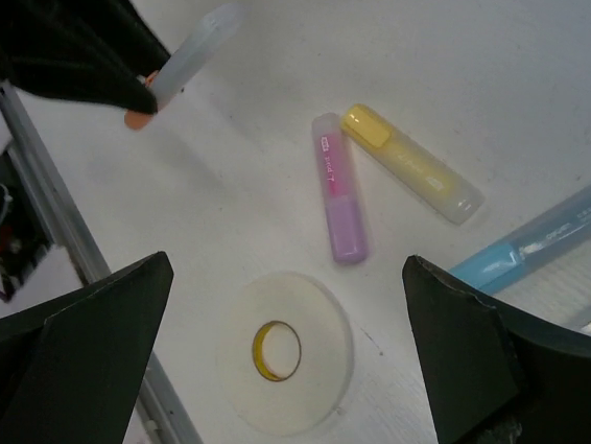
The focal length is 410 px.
How much is the distance from the blue pen seen at (549,237) to the yellow highlighter seen at (415,165)?
Around 89 mm
Along the viewing direction, how far away is the tape roll seen at (283,354)?
Around 300 mm
i need the depth for the pink highlighter seen at (336,203)
Around 286 mm
